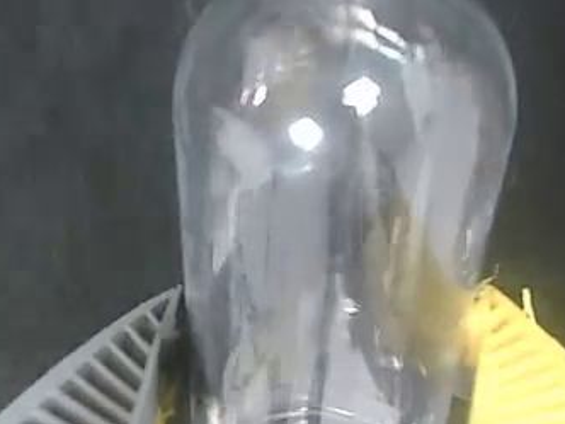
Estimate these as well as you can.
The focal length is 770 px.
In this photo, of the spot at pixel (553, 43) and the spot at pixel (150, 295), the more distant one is the spot at pixel (150, 295).
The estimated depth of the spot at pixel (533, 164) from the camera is 15 cm.
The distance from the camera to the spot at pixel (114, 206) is 15 cm.
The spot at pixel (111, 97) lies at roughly 14 cm from the camera.
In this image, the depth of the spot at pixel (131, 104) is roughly 14 cm.
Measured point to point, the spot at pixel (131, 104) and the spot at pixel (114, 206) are 2 cm apart.
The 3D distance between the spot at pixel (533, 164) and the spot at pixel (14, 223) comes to 10 cm.
